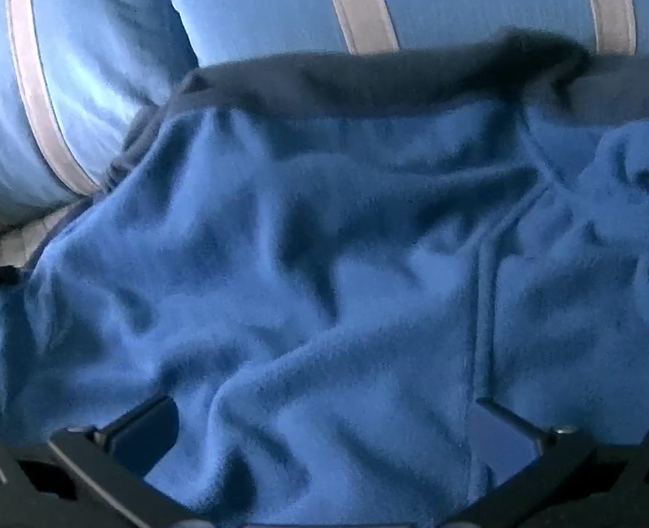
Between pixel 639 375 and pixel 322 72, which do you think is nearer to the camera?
pixel 639 375

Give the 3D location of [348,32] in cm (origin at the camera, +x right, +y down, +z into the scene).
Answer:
(2.0, -20.2, 36.2)

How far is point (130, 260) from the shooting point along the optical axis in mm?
280

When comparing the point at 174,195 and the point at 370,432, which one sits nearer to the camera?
the point at 370,432

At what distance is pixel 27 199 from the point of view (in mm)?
522

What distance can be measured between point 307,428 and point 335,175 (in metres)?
0.14

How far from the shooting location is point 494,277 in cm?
20.3

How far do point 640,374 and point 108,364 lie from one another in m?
0.28

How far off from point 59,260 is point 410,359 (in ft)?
0.85

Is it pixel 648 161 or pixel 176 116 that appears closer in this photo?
pixel 648 161

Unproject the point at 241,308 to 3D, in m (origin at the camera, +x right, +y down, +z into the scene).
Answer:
(-0.047, 0.025, 0.256)

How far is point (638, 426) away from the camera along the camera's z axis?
0.14 meters

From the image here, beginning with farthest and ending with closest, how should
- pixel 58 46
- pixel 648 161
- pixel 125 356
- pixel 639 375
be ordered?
pixel 58 46 → pixel 125 356 → pixel 648 161 → pixel 639 375

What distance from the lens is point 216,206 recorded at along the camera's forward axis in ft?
0.86

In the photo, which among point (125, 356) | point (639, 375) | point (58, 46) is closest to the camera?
point (639, 375)

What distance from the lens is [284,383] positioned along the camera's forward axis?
0.21m

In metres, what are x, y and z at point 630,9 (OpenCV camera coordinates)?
(0.262, -0.224, 0.281)

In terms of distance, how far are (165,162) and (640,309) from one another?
283mm

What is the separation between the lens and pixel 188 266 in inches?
10.50

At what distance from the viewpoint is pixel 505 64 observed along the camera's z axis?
26.5 centimetres

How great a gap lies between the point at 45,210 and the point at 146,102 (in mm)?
244

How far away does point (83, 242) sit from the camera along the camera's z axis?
0.29 metres

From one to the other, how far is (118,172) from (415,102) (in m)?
0.27
